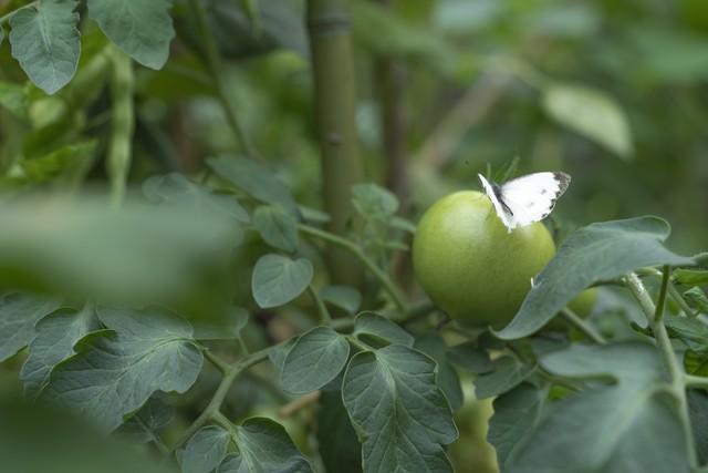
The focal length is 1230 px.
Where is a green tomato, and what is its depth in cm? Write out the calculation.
Pixel: (477, 259)
Edges: (420, 222), (527, 291)
Size in the image = √((527 - 420)² + (291 - 222)²) = 127 px
Actual size ≈ 6.0 cm
Distance = focal length · actual size / size in the image = 1230 · 6.0 / 127 = 58.1 cm
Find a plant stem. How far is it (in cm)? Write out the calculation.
Pixel: (668, 358)
Edges: (635, 274), (697, 462)
Size in the image = √((697 - 635)² + (462 - 274)²) = 198 px
Actual size ≈ 8.2 cm
Distance = focal length · actual size / size in the image = 1230 · 8.2 / 198 = 50.9 cm
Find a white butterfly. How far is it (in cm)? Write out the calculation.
Pixel: (526, 197)
Edges: (493, 205), (569, 184)
Size in the image = √((569 - 493)² + (205 - 184)²) = 79 px
Actual size ≈ 3.6 cm
Distance = focal length · actual size / size in the image = 1230 · 3.6 / 79 = 56.1 cm
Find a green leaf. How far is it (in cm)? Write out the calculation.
Pixel: (591, 266)
Edges: (498, 332), (664, 222)
Size in the image = √((664 - 498)² + (332 - 222)²) = 199 px
Actual size ≈ 8.3 cm
Distance = focal length · actual size / size in the image = 1230 · 8.3 / 199 = 51.3 cm
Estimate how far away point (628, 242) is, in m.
0.51
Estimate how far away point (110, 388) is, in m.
0.52
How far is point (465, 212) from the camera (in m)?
0.58
